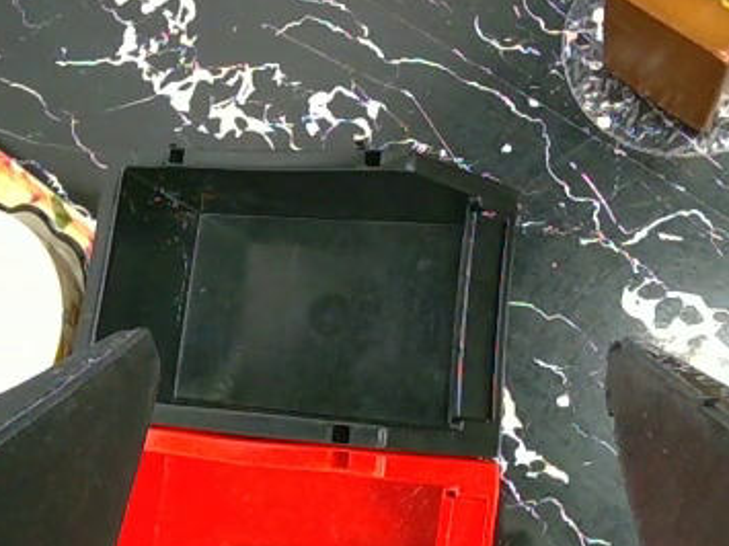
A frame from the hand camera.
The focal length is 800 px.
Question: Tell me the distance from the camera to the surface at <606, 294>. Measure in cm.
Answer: Its depth is about 37.3 cm.

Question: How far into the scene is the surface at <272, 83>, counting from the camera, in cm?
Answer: Around 43.9 cm.

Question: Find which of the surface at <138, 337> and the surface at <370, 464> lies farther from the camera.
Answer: That's the surface at <370, 464>.

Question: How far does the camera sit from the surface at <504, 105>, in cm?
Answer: Roughly 40.2 cm from the viewpoint.

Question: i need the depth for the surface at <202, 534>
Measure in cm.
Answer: Its depth is about 39.7 cm.

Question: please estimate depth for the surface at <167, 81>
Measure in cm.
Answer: Maybe 45.6 cm.

